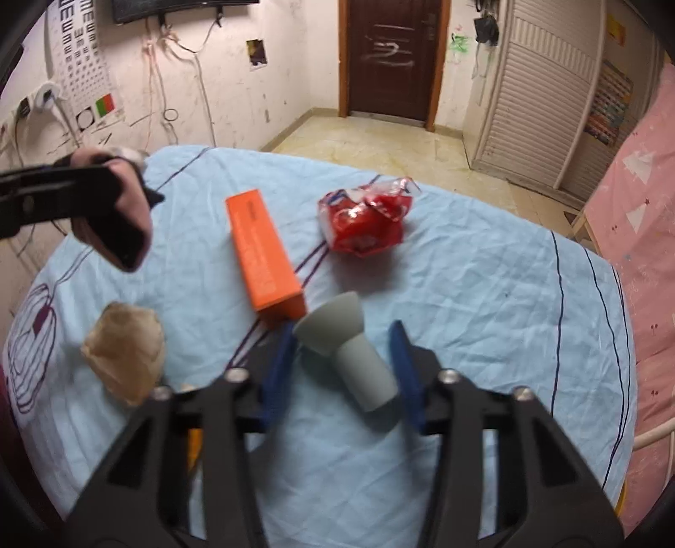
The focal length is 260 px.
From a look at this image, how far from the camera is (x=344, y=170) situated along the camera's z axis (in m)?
0.212

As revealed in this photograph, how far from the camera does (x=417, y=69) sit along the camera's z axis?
5.436 ft

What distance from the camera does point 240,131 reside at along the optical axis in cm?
133.0

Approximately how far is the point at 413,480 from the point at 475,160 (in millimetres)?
1936

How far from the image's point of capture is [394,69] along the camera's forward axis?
1714 mm

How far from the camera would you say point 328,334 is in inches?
3.92

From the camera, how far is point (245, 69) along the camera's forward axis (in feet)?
3.708

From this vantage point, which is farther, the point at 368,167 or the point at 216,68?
the point at 368,167

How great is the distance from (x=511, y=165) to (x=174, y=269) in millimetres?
2000

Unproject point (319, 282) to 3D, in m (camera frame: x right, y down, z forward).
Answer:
(-0.012, 0.009, 0.143)

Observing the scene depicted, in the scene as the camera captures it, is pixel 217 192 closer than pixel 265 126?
Yes

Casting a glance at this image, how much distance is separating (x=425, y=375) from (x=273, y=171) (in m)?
0.201

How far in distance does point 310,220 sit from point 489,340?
13.4 cm

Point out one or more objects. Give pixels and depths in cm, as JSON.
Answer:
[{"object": "orange box", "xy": [264, 257], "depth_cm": 12.4}, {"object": "red wrapper", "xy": [364, 223], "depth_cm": 13.2}]

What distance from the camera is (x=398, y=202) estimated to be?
0.447 ft

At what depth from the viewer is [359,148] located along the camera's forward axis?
1.742m

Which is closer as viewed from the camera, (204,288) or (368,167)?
(204,288)

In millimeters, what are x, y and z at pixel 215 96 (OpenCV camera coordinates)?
(-654, -876, 1014)
